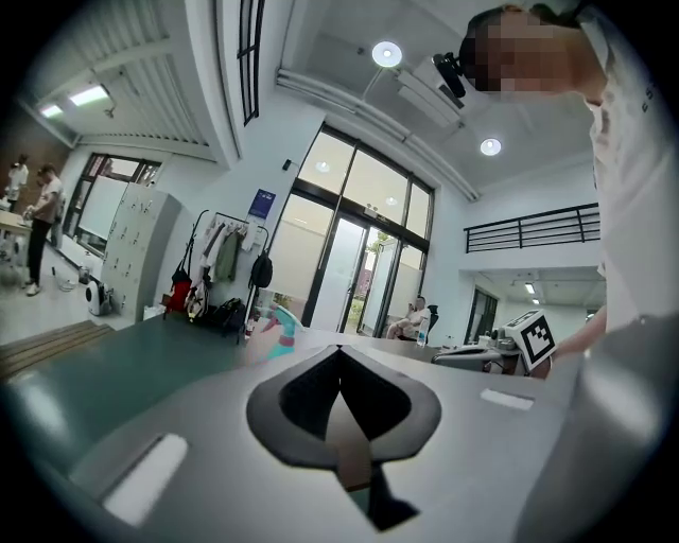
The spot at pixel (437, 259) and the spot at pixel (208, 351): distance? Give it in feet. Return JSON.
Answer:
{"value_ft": 14.4}
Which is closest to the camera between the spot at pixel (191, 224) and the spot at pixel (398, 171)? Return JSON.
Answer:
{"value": "spot at pixel (191, 224)"}
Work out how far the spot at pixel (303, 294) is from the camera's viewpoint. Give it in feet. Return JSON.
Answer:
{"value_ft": 8.9}
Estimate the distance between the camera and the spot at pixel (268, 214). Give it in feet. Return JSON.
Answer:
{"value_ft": 7.2}
